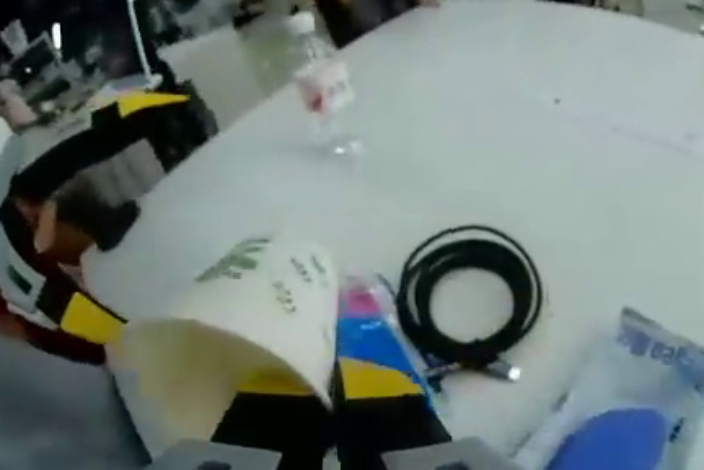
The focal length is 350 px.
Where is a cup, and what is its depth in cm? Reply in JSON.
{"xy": [253, 319], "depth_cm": 8.5}
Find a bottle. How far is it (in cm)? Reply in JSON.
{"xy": [323, 75], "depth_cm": 36.3}
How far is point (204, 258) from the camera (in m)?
0.370
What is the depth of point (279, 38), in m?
4.151
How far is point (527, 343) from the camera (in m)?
0.193
